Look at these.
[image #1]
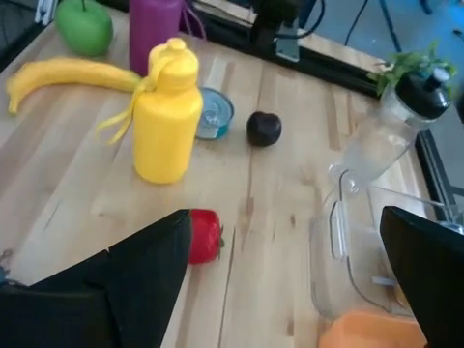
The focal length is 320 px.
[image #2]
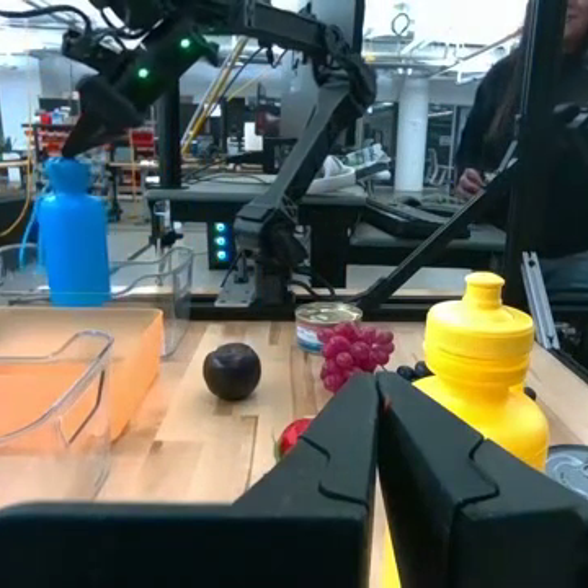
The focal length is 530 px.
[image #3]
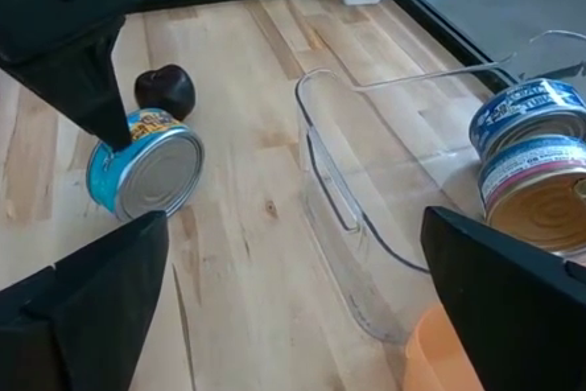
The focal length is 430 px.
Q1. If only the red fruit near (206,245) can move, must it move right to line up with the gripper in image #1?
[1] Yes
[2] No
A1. [1]

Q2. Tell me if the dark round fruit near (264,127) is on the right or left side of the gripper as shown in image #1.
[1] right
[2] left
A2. [2]

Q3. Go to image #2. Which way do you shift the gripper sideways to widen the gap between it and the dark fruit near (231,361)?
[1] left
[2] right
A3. [2]

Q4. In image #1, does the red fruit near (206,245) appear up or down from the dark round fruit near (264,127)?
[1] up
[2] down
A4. [2]

